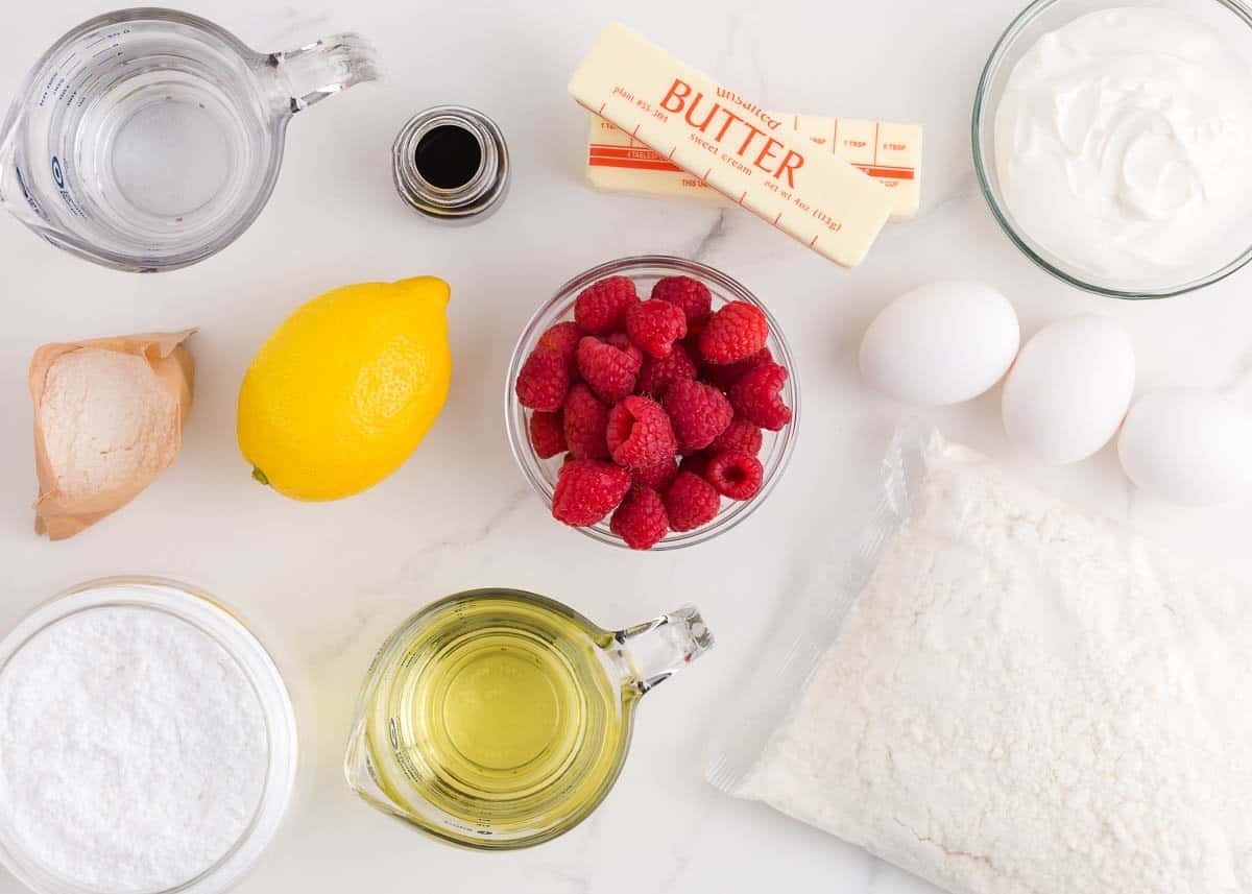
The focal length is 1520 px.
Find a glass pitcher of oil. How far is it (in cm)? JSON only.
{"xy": [507, 713], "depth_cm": 54.2}
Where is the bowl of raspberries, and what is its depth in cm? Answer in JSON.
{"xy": [651, 404], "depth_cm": 48.8}
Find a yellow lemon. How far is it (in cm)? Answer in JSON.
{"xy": [346, 387], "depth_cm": 51.1}
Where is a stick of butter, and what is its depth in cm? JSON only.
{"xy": [827, 133], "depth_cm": 55.3}
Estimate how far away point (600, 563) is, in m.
0.58
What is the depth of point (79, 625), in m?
0.52
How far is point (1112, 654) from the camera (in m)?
0.54
